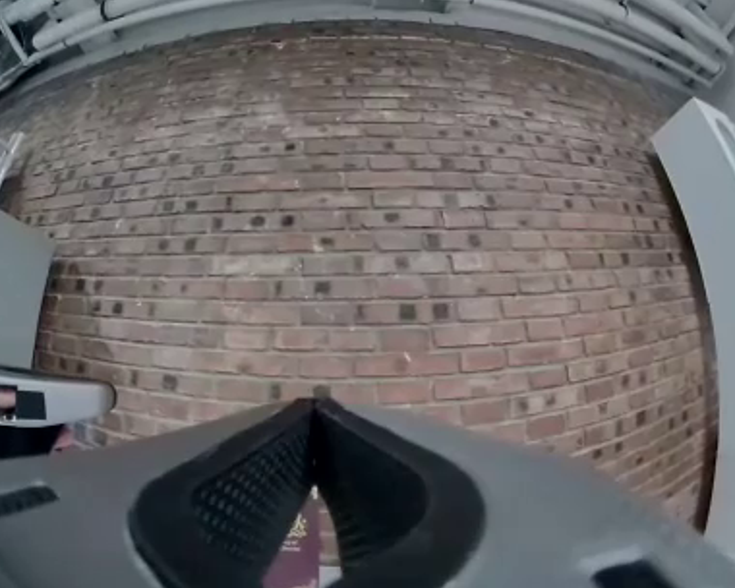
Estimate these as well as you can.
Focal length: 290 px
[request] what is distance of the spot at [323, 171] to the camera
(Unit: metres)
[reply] Its depth is about 0.733 m.
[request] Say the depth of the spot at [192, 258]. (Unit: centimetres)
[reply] Close to 64.8 cm.
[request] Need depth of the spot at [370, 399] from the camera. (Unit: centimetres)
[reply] The camera is 63.0 cm from the spot at [370, 399].
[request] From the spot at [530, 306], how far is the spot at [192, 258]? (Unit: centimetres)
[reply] They're about 86.1 cm apart.
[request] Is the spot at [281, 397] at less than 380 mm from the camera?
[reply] No.
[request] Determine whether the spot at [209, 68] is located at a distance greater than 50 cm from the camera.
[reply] Yes.
